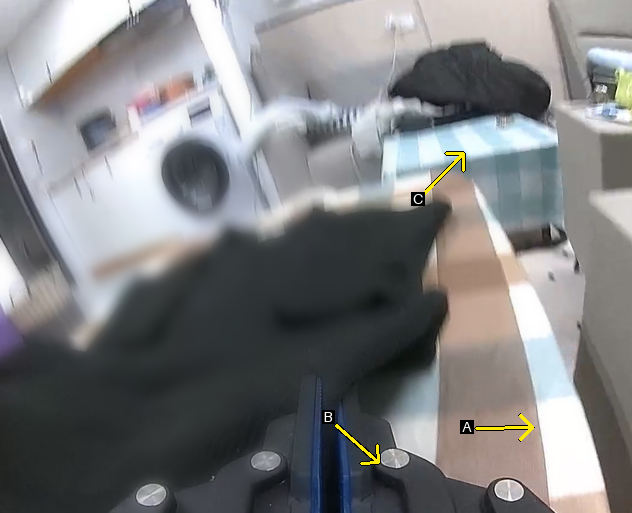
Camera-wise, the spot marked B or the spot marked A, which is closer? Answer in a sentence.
The spot marked B sits closer.
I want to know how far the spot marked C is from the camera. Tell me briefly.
110.0 cm, roughly.
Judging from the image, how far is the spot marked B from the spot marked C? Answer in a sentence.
They're about 119.4 cm apart.
